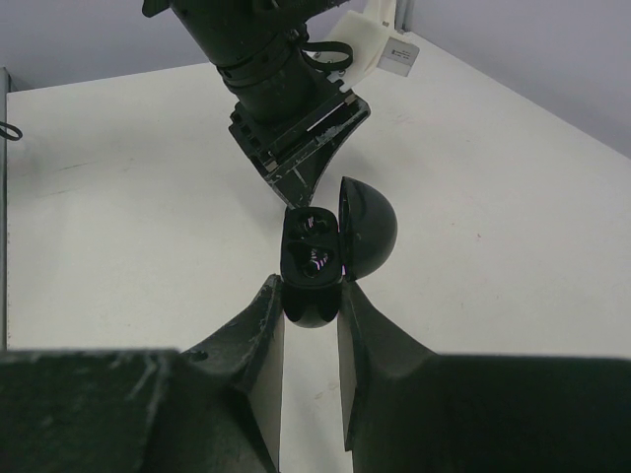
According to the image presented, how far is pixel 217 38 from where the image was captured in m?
0.230

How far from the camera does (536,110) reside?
56.9 centimetres

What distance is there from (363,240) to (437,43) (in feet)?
2.497

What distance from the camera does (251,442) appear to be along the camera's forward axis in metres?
0.068

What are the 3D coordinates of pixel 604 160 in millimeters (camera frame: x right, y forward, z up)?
(370, 488, 102)

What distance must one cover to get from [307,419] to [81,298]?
8.17 inches

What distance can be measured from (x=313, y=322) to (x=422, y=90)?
22.04 inches

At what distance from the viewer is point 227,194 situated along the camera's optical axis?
0.405 meters

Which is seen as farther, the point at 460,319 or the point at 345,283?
the point at 460,319

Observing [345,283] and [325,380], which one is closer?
[345,283]

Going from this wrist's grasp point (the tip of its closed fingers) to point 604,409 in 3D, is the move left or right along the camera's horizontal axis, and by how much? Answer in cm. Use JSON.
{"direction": "right", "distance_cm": 2.5}

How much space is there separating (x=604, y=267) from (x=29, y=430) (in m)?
0.450

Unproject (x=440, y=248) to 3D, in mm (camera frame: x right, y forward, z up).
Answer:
(119, 370, -9)

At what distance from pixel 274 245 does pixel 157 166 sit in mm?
181

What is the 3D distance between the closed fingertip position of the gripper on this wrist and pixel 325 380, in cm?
15.3

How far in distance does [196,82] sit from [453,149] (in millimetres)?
383

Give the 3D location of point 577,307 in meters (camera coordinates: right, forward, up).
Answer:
(0.228, 0.333, -0.060)

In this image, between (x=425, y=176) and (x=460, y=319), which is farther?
(x=425, y=176)

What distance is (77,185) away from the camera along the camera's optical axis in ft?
1.320

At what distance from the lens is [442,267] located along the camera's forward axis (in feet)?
1.165

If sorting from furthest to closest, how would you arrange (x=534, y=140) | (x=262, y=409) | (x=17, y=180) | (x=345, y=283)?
(x=534, y=140), (x=17, y=180), (x=345, y=283), (x=262, y=409)

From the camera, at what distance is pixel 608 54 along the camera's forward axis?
1.640ft

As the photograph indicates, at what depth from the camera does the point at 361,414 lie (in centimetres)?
8.3

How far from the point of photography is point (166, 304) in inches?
12.29

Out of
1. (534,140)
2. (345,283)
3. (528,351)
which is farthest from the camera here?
(534,140)

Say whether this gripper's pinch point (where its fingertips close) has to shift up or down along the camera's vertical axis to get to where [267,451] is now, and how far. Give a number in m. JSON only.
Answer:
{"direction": "down", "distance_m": 0.032}

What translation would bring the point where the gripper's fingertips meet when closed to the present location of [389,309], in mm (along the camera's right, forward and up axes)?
(62, 171, -42)
